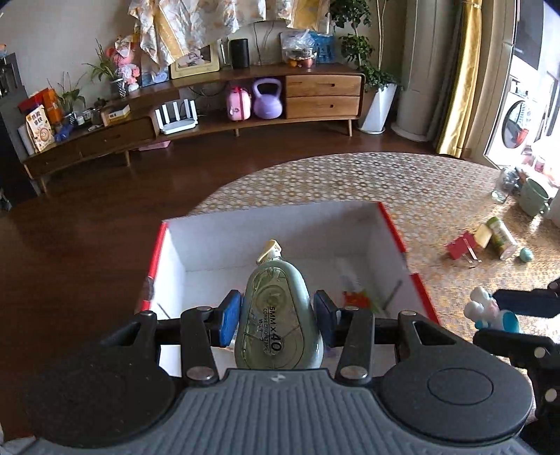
<question>How far away from the viewer does the point at x=124, y=63 sit? No need to be exact. Answer in a sentence.</question>
<answer>The camera's distance to the point at x=124, y=63 comes out to 124cm.</answer>
<question>Which one is less deep in the scene, the point at x=75, y=319 or the point at x=68, y=114? Use a full sentence.</question>
<answer>Looking at the point at x=75, y=319 and the point at x=68, y=114, the camera sits closer to the point at x=75, y=319.</answer>
<question>Identify the one closer to the camera: the point at x=272, y=322 or the point at x=212, y=288. Use a full sentence.</question>
<answer>Comparing the point at x=272, y=322 and the point at x=212, y=288, the smaller distance from the camera belongs to the point at x=272, y=322.</answer>
<question>How do the point at x=433, y=275 and the point at x=133, y=44 compare, which is closer to the camera? Use a full sentence.</question>
<answer>Between the point at x=433, y=275 and the point at x=133, y=44, the one closer to the camera is the point at x=433, y=275.</answer>
